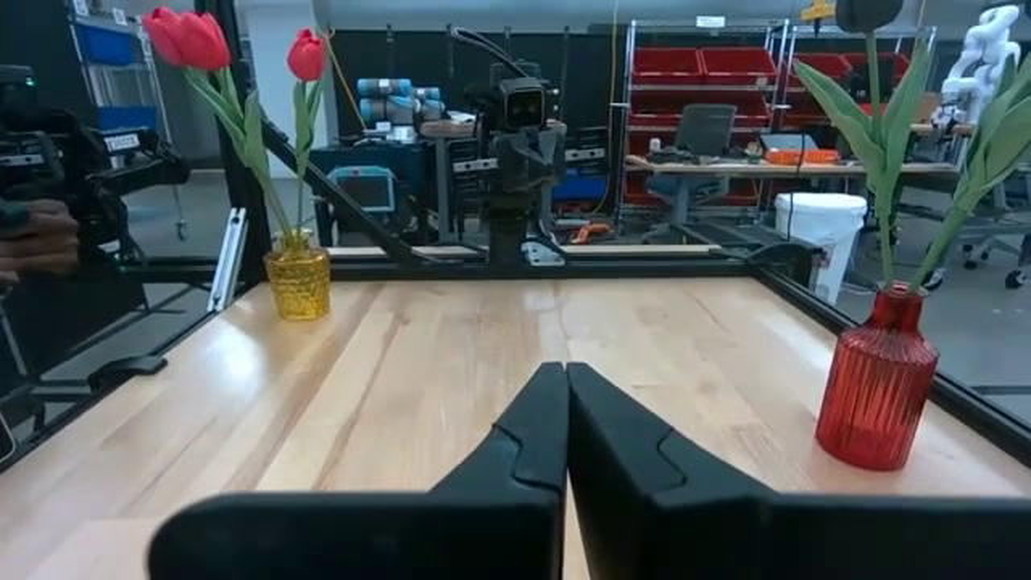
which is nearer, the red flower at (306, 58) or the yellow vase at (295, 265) The red flower is in front.
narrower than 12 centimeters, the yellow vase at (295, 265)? yep
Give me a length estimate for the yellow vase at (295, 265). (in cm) It comes to about 10.1 centimeters.
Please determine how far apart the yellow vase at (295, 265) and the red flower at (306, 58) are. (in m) approx 0.239 meters
